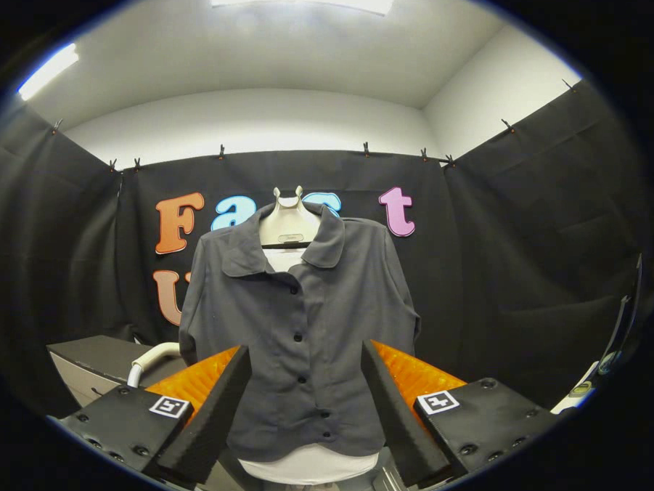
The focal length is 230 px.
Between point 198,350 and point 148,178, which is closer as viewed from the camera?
point 198,350

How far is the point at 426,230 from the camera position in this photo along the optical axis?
3.442ft

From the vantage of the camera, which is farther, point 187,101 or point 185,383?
point 187,101

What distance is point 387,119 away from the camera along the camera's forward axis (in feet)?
6.404

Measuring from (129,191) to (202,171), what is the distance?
0.476m

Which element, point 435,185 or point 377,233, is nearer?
point 377,233

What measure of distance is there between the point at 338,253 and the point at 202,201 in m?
0.962

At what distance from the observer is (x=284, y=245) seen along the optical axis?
436mm

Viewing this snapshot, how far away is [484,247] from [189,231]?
1449mm

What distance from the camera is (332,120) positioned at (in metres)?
1.778

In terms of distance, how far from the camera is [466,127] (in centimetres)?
156.4

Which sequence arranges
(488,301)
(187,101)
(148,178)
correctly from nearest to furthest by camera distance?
(488,301), (148,178), (187,101)

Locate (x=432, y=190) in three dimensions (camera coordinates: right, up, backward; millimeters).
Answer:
(560, 325, -1106)

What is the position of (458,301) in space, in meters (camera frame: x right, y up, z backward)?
(0.644, -0.311, -0.976)

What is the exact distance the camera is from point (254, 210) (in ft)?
3.587

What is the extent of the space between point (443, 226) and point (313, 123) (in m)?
1.434

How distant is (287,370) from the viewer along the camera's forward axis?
0.342m

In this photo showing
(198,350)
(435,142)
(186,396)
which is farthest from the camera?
(435,142)

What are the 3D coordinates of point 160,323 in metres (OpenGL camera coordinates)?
(-0.884, -0.492, -0.955)

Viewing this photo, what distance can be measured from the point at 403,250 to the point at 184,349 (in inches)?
37.01

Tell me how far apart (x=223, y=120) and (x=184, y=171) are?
0.857 meters

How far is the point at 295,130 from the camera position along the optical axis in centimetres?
166.4

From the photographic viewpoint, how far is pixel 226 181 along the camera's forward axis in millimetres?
1106
